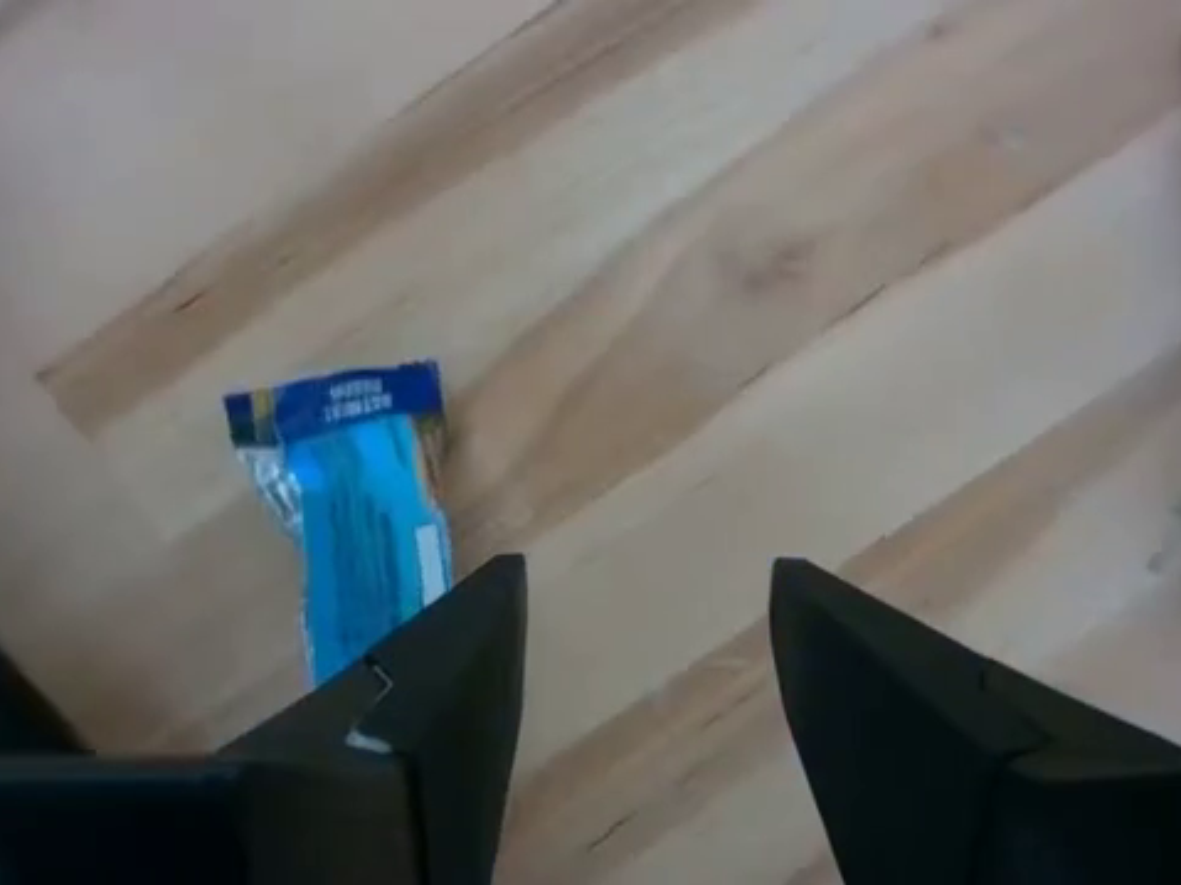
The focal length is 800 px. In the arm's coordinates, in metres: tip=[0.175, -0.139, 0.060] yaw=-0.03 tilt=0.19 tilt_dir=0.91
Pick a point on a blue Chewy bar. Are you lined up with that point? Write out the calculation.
Blue Chewy bar: at (336, 435)
Going straight down, the gripper lands at: (590, 484)
Offset right in the image ~ -0.050 m
Offset up in the image ~ 0.014 m
Image right, in the arm's axes = (cos(yaw), sin(yaw)) = (cos(-0.03), sin(-0.03)) = (1.000, -0.030)
Image up, in the arm's axes = (-sin(yaw), cos(yaw)) = (0.030, 1.000)
Move = offset right * image right + offset up * image up = -0.050 * (1.000, -0.030) + 0.014 * (0.030, 1.000) = (-0.050, 0.015) m
Target = tip + move = (0.175, -0.139) + (-0.050, 0.015) = (0.125, -0.124) m
Length of the move = sqrt((-0.050)**2 + 0.015**2) = 0.052 m
Lined up (within 0.02 m)? 0.052 >= 0.02, so no
